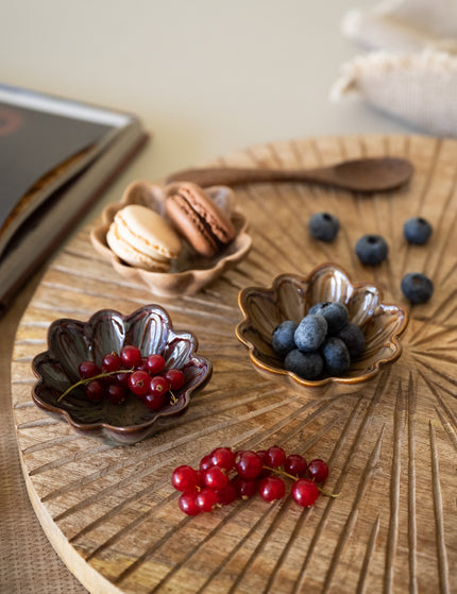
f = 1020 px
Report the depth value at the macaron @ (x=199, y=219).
About 52.1cm.
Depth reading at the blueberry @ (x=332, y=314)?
About 47.0cm.
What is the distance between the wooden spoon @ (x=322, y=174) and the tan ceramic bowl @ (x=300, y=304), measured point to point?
About 12.7cm.
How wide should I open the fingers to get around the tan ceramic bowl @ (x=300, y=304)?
About 7.9cm.
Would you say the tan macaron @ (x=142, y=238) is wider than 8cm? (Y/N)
N.
